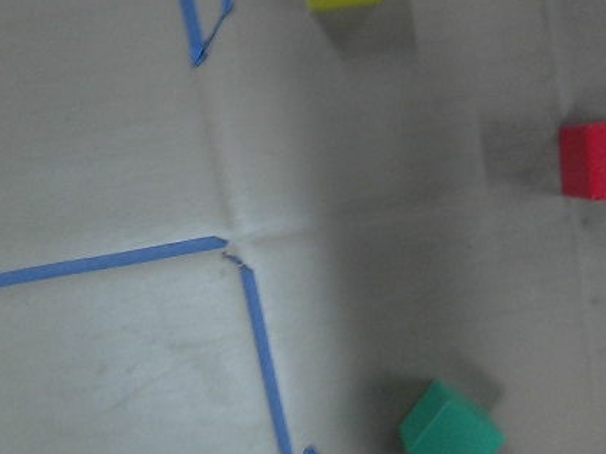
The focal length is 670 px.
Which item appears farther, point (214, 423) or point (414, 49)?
point (214, 423)

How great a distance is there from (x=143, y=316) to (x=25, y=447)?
0.481 feet

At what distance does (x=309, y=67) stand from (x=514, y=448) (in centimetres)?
34.1

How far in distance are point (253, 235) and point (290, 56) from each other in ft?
0.438

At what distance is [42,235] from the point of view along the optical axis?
51.0cm

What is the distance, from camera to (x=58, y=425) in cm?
53.1

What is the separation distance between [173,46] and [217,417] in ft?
0.931

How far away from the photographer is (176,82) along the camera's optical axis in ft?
1.622

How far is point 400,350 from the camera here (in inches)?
20.36

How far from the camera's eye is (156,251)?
1.674 ft

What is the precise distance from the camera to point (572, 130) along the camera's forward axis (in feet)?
1.490

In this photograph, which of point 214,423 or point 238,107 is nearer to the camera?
point 238,107

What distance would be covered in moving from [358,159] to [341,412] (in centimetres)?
20.1

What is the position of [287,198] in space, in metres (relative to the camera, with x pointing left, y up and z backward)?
(0.011, 0.021, -0.504)

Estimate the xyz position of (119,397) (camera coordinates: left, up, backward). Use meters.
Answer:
(0.145, -0.134, -0.527)

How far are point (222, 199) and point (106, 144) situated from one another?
0.093 metres

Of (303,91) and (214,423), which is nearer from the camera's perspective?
(303,91)

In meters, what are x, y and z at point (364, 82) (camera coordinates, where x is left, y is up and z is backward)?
(-0.045, 0.105, -0.492)

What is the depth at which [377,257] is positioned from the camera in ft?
1.669

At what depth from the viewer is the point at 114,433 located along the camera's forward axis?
20.91 inches

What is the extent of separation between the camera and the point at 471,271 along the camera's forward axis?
50.8 centimetres
